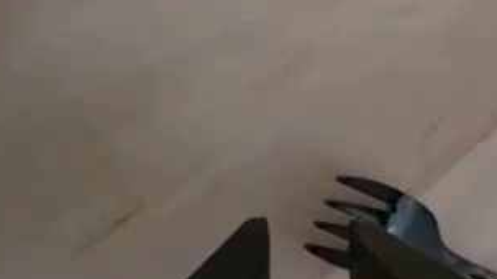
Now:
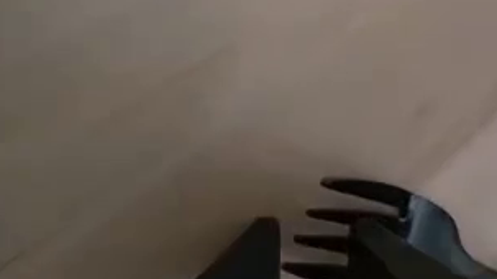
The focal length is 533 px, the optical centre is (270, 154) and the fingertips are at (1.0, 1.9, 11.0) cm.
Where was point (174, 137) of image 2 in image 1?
[248, 131]
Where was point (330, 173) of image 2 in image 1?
[348, 171]
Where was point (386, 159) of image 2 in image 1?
[398, 168]
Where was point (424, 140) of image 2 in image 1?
[427, 154]
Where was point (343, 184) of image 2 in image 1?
[353, 181]
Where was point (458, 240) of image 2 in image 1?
[438, 235]
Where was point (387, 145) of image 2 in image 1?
[399, 156]
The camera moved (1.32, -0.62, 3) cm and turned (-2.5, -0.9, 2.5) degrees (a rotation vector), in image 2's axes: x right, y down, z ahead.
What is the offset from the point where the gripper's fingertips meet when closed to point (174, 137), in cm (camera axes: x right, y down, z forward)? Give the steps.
In image 1: (248, 131)
Lens distortion: small
With the camera's turn undone = (248, 131) rotated by (2.5, 0.9, -2.5) degrees = (255, 108)
Shift in x = 255 - 174 = 81 px
Pixels from centre = 255 - 270 = -15 px
Depth = (focal length * move right - pixels from centre * move ahead) / shift = (533 * 1.32 - (-15) * 3) / 81 = (703.56 - (-45)) / 81 = 748.56 / 81 = 9.2 cm
Right of the camera = (x - centre x) * depth / focal length = (174 - 270) * 9.2 / 533 = -1.7 cm
Down from the camera = (y - centre y) * depth / focal length = (137 - 154) * 9.2 / 533 = -0.3 cm
Offset = (right, down, depth) - fingertips = (-1.7, -0.3, 9.2) - (1.0, 1.9, 11.0) = (-2.7, -2.2, -1.8) cm
Between the fingers? no
